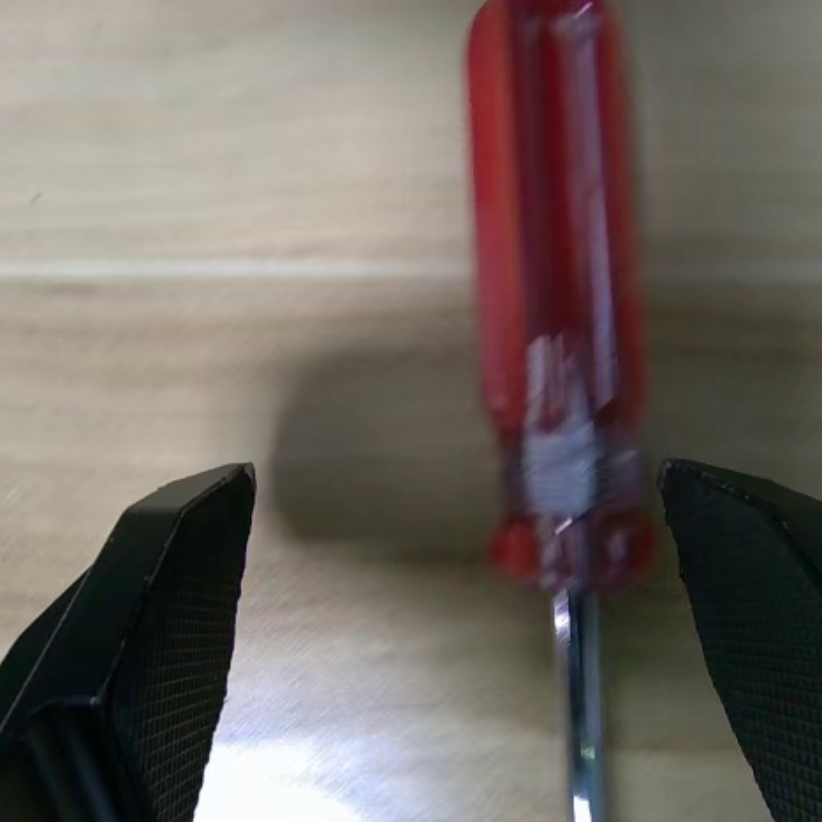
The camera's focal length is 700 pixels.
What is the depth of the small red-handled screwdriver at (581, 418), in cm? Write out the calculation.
Actual size ~ 2.0 cm
Edges: (495, 424), (639, 415)
Apparent size = sqrt((639 - 495)**2 + (424 - 415)**2) = 144 px
Distance = focal length * actual size / apparent size = 700 * 2.0 / 144 = 9.7 cm
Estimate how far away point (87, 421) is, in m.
0.115
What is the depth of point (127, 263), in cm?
11.6
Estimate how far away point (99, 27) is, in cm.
11.9
